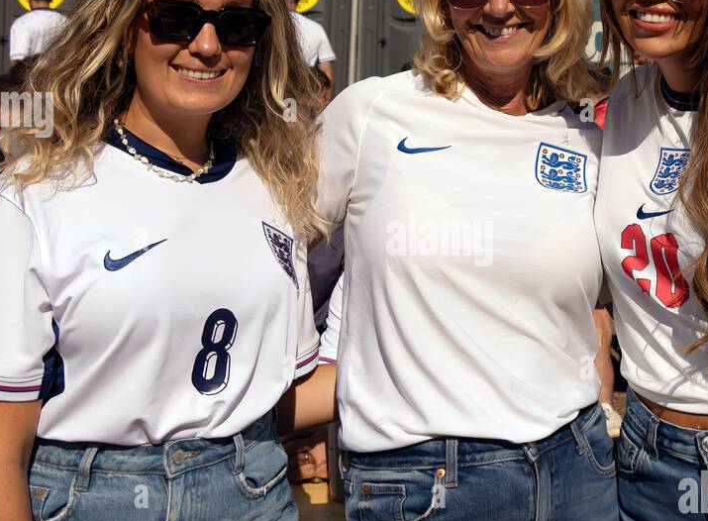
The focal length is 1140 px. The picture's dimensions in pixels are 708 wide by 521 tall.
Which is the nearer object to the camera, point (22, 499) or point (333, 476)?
point (22, 499)

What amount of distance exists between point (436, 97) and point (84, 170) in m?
0.70

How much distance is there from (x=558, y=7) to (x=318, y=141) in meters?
0.56

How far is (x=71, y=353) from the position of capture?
6.74 ft

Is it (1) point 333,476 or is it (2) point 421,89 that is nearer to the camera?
(2) point 421,89

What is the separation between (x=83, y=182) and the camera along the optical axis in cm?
210

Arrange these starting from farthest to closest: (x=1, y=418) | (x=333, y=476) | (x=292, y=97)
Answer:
(x=333, y=476) > (x=292, y=97) > (x=1, y=418)

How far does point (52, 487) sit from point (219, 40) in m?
0.89

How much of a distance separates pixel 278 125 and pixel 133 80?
30 centimetres

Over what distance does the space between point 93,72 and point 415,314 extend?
0.76 metres

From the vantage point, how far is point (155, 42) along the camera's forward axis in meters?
2.19

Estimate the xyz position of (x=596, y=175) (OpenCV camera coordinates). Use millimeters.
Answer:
(501, -175, 2325)

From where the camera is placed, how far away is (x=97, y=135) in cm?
217

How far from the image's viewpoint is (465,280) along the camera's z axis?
212 centimetres

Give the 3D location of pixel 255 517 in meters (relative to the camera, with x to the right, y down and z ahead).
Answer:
(-0.19, 0.50, 2.20)

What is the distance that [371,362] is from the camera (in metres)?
2.19

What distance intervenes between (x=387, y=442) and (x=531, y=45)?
84 centimetres

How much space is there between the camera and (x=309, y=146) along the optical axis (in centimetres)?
236

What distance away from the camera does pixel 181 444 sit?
2130 millimetres

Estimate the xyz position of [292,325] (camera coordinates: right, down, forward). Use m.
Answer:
(-0.12, 0.13, 2.34)

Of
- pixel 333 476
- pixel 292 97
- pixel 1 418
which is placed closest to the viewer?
pixel 1 418

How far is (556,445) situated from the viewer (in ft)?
7.13
